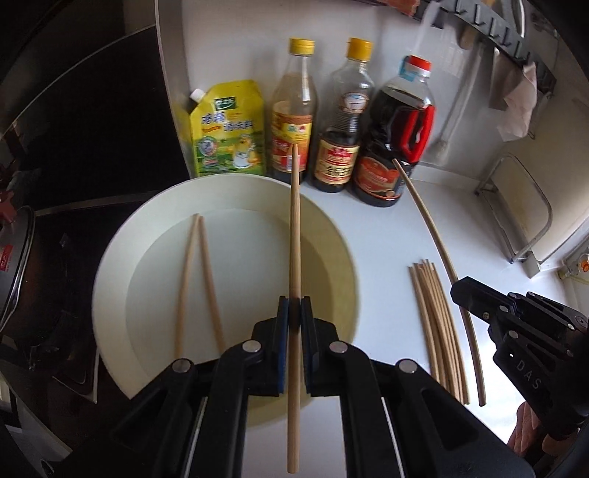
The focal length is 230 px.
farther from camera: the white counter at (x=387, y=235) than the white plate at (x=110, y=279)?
yes
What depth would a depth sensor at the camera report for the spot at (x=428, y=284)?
around 28.9 cm
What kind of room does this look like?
It looks like a kitchen.
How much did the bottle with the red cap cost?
Can't tell from the photo.
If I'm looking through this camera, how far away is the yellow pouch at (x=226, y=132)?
around 33.4 cm
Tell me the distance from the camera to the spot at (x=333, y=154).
around 31.7 cm
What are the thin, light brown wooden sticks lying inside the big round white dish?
Chopsticks
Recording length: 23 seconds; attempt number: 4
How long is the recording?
23 seconds
